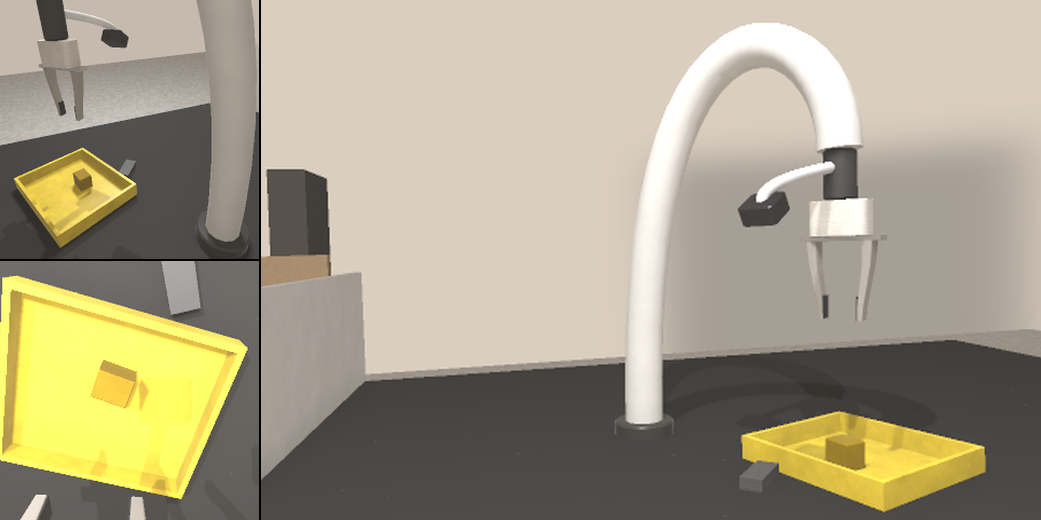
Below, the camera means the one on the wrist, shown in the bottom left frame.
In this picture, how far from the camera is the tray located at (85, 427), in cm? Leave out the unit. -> 35.1
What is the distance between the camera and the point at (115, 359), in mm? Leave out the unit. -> 318
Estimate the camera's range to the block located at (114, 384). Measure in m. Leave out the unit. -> 0.292
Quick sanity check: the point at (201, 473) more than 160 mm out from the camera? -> Yes.
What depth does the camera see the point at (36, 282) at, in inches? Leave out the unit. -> 11.5
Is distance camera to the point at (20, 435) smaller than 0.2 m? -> No.
